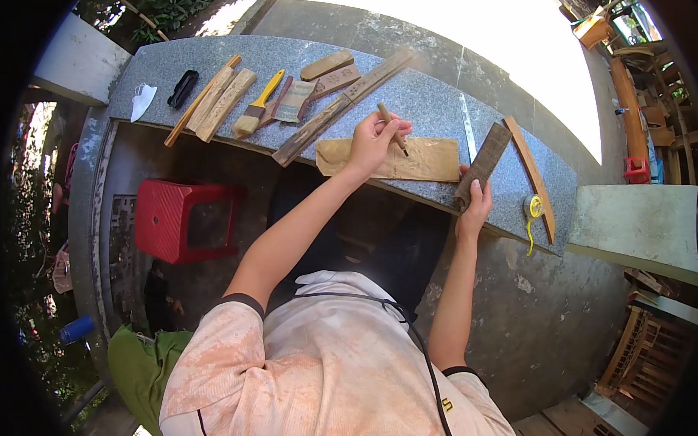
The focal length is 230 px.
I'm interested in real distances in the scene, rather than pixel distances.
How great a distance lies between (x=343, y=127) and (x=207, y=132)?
0.322 m

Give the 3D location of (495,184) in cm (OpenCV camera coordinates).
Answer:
(36.9, -8.9, 50.3)

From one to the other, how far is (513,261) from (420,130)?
51.58 inches

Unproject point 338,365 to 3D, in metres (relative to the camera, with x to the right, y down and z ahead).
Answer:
(-0.015, 0.181, 0.244)

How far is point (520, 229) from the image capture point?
1.682ft

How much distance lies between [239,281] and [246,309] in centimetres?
8.0

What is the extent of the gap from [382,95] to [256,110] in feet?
0.932

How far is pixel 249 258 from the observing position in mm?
350

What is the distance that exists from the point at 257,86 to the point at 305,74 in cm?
12.3

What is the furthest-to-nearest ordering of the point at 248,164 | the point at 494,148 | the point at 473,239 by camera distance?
the point at 248,164 → the point at 473,239 → the point at 494,148

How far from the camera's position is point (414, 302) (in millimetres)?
567

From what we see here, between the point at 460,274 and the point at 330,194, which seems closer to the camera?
the point at 330,194

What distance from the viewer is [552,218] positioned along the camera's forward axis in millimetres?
506

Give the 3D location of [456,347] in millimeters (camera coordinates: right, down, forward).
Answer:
(215, 261, 382)

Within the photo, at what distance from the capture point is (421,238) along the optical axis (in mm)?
606

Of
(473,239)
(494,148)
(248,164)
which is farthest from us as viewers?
(248,164)

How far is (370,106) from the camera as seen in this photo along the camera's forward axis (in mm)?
479

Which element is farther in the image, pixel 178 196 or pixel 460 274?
pixel 178 196

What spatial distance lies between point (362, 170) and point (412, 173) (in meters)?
0.142

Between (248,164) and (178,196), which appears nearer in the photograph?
(178,196)

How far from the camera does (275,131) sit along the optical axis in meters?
0.474

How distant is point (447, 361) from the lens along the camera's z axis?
36.5 cm

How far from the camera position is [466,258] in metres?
0.432
